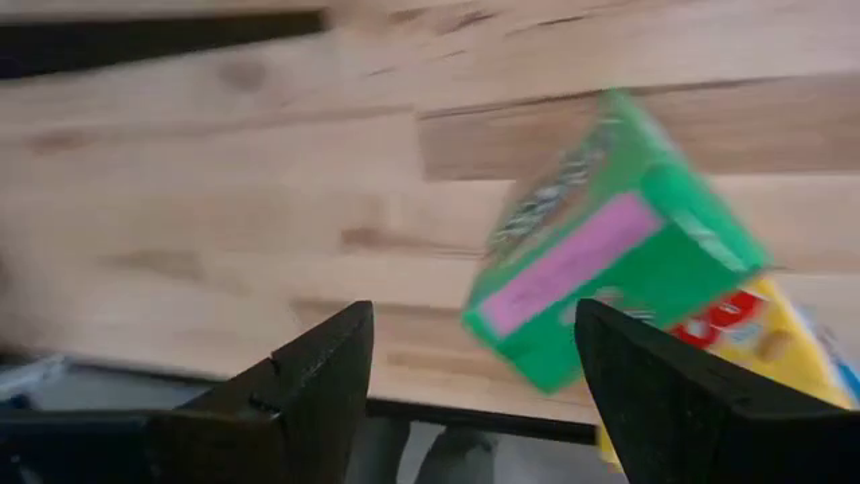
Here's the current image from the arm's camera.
Between the yellow box @ (753, 335) and the dark strip @ (148, 39), which sits closer to the robot's fingertips?
yellow box
Is the green box @ (612, 242) positioned right of where the gripper is? Write 1 for yes and 0 for no.
1
The dark strip @ (148, 39) is fixed in place. Closer to the camera or farther from it: which way does the green box @ (612, 242) have to go to reach it?
farther
In the image, to move the green box @ (612, 242) to the yellow box @ (753, 335), is the direction down or up?
down
